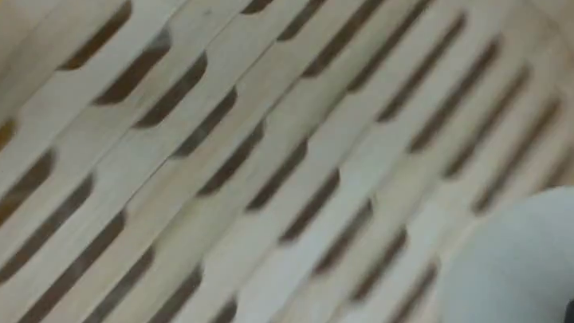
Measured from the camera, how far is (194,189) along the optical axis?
0.217 m

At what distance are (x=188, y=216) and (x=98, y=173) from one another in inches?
1.13

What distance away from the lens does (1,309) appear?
20.5cm

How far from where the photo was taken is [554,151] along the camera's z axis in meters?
0.222

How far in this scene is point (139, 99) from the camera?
22.0 centimetres

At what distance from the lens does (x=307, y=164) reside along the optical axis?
0.721 feet

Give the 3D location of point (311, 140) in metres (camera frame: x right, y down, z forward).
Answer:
(0.008, -0.006, 0.222)

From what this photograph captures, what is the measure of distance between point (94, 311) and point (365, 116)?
99 millimetres

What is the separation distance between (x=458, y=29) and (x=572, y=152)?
0.054 meters

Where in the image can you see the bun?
[526, 293]

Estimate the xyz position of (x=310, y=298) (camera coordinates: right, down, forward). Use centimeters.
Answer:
(0.7, 4.1, 21.4)

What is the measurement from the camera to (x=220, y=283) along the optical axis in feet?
0.696

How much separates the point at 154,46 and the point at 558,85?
129 millimetres

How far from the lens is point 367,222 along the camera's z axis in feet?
0.729

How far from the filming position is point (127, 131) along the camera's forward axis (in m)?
0.218
